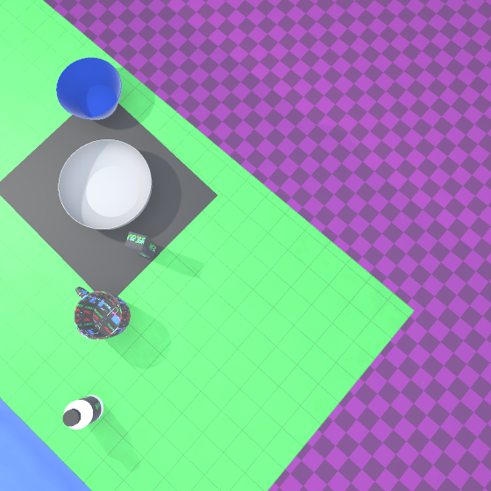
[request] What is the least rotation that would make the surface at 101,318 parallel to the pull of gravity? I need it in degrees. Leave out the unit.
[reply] 90
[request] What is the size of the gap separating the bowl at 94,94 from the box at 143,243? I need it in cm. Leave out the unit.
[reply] 27.9
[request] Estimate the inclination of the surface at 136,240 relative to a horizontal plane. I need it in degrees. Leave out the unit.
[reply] 0
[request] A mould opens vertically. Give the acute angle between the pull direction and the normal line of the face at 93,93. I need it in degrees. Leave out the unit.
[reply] 0
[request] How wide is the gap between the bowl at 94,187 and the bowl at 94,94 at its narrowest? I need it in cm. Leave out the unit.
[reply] 5.1
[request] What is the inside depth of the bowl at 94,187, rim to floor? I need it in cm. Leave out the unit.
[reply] 5.6
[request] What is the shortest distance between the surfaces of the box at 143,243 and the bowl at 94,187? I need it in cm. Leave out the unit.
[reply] 3.4
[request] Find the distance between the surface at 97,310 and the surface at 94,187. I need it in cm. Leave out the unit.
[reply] 27.9
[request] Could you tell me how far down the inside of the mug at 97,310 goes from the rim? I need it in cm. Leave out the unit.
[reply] 8.5
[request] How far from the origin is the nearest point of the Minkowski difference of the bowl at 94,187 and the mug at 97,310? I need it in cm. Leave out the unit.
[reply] 12.5
